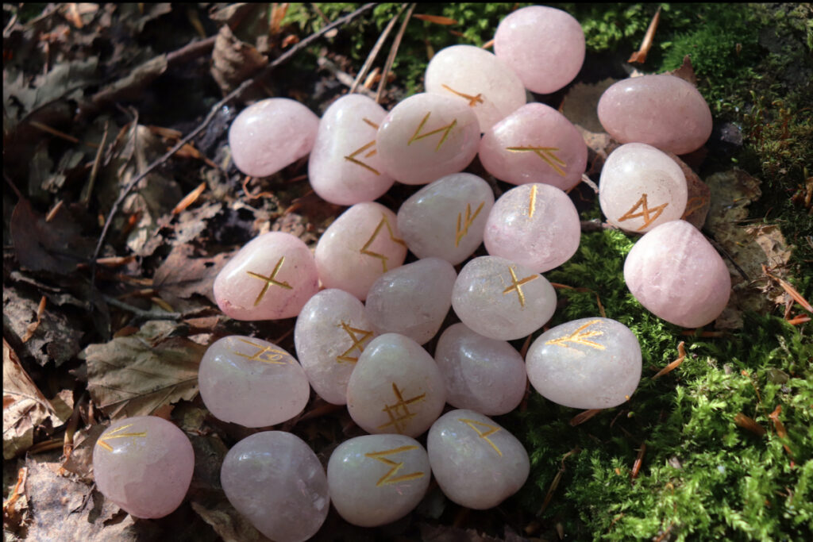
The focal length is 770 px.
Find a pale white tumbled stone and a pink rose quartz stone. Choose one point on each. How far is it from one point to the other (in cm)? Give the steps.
Pale white tumbled stone: pixel (585, 363), depth ≈ 13.9 cm
Pink rose quartz stone: pixel (656, 113), depth ≈ 15.7 cm
Offset in the image plane ≈ 5.2 cm
Depth offset = 15.7 - 13.9 = 1.8 cm
Straight-line distance = √(offset in the image plane² + depth offset²) = √(5.2² + 1.8²) = 5.5 cm
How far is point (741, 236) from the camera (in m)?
0.154
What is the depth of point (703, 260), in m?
0.142
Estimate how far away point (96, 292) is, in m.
0.177
